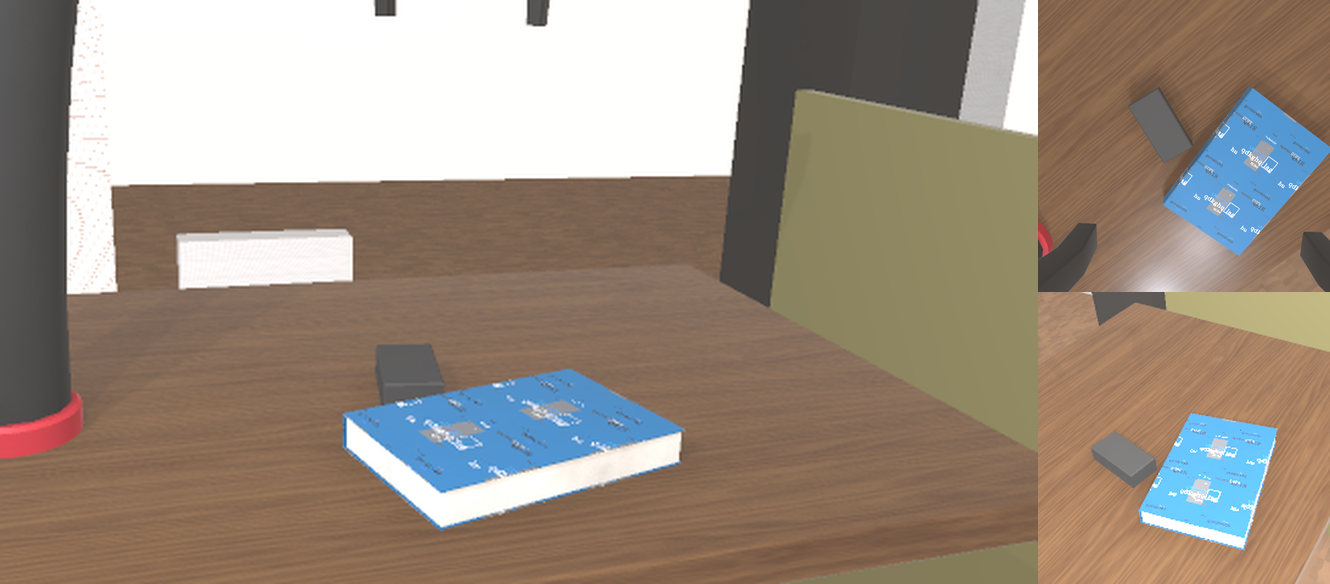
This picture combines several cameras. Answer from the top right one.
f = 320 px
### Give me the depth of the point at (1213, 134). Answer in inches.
Looks like 17.0 in.

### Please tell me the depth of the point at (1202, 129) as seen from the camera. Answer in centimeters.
The camera is 44.2 cm from the point at (1202, 129).

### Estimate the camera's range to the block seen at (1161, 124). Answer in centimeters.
41.3 cm from the camera.

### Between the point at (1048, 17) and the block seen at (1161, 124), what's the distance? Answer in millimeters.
Close to 197 mm.

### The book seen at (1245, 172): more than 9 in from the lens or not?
Yes

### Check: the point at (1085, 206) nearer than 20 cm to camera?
No

